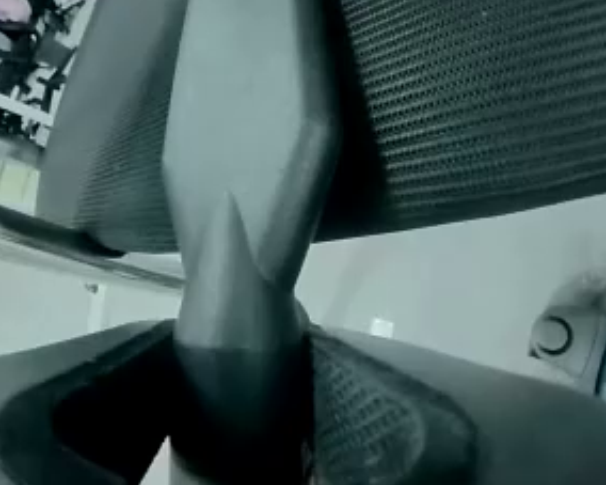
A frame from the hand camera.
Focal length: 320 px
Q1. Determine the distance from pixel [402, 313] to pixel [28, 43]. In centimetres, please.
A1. 254.6

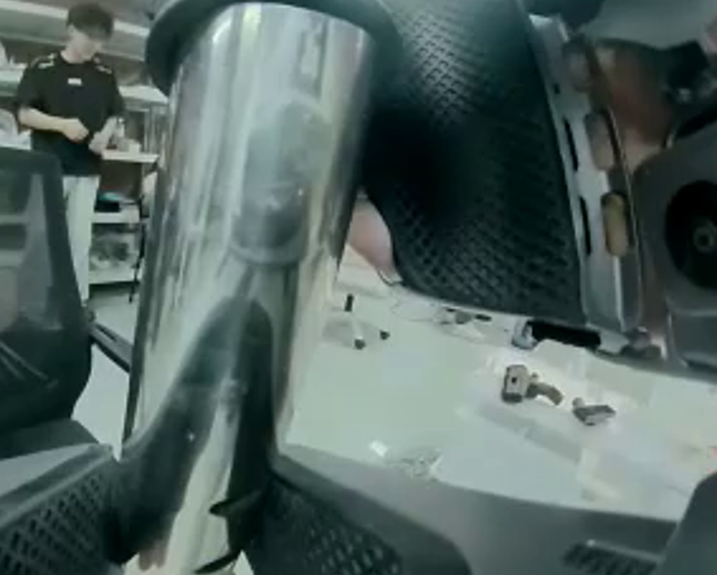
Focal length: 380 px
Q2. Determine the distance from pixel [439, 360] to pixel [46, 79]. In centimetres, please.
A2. 311.0

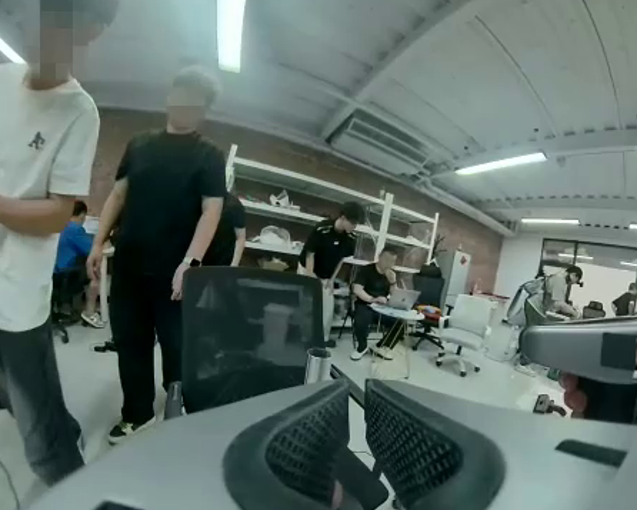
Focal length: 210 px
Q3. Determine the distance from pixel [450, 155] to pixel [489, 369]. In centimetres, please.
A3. 347.6

